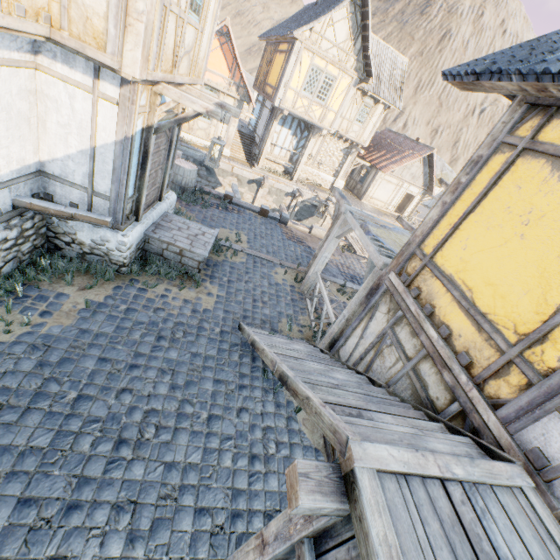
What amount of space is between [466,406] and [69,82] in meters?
7.35

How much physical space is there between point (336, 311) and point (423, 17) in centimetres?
9924

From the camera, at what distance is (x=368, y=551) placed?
1.53 meters

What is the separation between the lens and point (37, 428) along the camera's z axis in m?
3.74

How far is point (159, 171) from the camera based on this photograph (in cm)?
706

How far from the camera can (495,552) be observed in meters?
1.77

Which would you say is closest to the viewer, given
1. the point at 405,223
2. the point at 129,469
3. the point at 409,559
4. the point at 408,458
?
the point at 409,559

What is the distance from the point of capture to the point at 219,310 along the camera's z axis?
6.90 meters

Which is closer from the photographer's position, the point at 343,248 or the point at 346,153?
the point at 343,248

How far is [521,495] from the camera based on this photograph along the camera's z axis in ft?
7.27

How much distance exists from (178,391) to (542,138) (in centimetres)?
621

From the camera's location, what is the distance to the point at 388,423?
275cm

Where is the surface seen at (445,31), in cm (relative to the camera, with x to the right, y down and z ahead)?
(4112, -6152, 6944)

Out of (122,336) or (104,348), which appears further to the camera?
(122,336)

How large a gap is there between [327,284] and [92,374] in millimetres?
7508

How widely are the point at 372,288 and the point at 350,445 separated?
12.3 feet

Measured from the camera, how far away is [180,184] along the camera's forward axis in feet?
35.1

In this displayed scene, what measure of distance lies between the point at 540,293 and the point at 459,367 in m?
1.13

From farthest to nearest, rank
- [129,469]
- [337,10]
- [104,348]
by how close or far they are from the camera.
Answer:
[337,10] > [104,348] > [129,469]

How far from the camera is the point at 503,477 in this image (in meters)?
2.24

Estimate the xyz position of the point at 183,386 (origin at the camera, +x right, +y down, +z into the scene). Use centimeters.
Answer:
(-173, 190, 502)

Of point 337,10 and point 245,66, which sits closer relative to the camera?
point 337,10

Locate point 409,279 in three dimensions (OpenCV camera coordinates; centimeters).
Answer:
(207, -1, 449)
